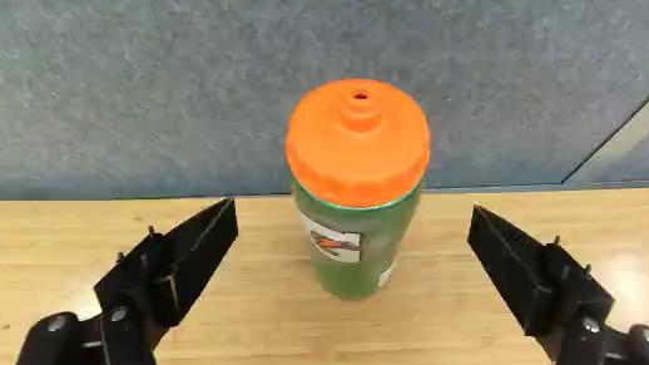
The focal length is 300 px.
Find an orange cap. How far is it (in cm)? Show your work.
Pixel: (358, 133)
Opposite edges: (286, 143), (429, 143)
Apparent span = 429 − 286 = 143 px
True span ≈ 6.5 cm
Depth = focal length × true span ÷ apparent span = 300 × 6.5 ÷ 143 = 13.6 cm
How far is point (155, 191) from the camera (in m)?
0.366
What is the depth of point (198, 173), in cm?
34.2
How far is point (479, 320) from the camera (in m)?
0.268
